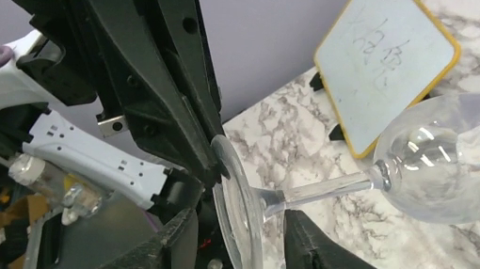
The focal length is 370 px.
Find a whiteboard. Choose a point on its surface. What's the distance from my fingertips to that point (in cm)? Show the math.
Where the fingertips would meet: at (240, 214), depth ≈ 14.9 cm
Whiteboard: at (384, 54), depth ≈ 56.5 cm
Forward = object depth − fingertip depth = 56.5 − 14.9 = 41.6 cm
Right of the fingertips ≈ 20.1 cm
Down from the fingertips ≈ -19.5 cm
Total distance = √(forward² + right² + down²) = √(41.6² + 20.1² + (-19.5)²) = 50.1 cm
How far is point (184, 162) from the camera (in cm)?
19.1
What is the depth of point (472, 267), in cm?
43.8
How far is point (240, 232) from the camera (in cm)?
15.9
